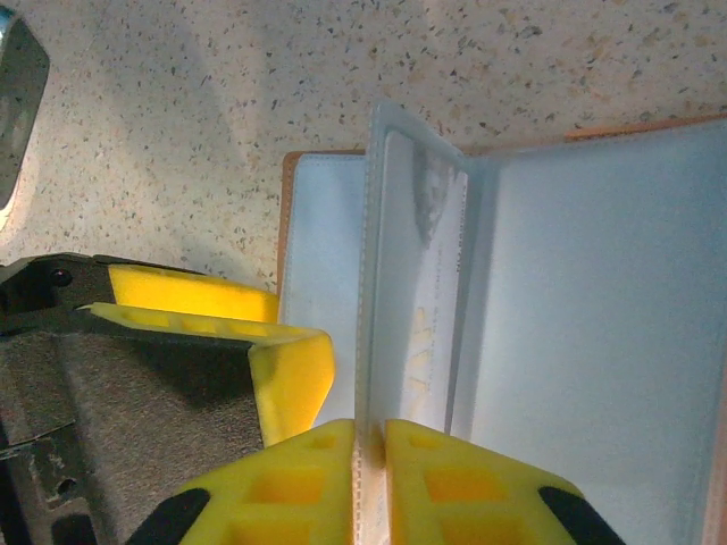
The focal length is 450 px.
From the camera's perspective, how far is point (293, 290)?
161 mm

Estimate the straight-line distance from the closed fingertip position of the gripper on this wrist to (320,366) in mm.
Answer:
33

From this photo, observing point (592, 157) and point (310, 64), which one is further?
point (310, 64)

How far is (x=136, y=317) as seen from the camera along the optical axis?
10.1 centimetres

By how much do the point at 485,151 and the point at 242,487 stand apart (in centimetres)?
11.3

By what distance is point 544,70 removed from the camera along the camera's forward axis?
0.416 feet

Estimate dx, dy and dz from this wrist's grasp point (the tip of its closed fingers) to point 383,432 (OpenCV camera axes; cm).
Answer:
(0.3, -0.1, 0.3)

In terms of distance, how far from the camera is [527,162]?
0.128 metres

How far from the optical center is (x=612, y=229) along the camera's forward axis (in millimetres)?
114

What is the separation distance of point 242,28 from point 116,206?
116mm

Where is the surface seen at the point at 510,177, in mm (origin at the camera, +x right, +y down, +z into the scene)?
(43, -29, 130)

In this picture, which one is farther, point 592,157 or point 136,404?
point 592,157

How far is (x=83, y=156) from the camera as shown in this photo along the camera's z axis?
25.7 centimetres

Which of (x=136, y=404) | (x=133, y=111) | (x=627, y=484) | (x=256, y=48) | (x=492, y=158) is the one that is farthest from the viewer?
(x=133, y=111)

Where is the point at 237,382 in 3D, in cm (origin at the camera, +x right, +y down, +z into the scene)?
(-2.7, 2.2, 9.4)

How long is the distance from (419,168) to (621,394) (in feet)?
0.243

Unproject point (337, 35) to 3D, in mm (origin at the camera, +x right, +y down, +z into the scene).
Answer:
(-10, -90, 164)

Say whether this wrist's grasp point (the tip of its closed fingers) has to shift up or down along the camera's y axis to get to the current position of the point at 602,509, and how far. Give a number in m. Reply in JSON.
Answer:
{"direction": "down", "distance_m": 0.024}

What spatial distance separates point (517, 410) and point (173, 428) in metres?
0.085

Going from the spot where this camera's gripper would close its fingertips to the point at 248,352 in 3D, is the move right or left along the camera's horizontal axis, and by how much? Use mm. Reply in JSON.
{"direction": "left", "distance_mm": 26}

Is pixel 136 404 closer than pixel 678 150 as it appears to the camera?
Yes

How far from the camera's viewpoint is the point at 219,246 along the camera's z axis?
195 mm

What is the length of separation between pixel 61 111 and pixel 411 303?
0.278m

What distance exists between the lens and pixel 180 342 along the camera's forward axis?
0.089 meters

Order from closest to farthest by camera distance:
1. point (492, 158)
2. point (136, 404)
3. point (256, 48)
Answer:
point (136, 404), point (492, 158), point (256, 48)

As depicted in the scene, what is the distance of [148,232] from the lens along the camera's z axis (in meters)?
0.222
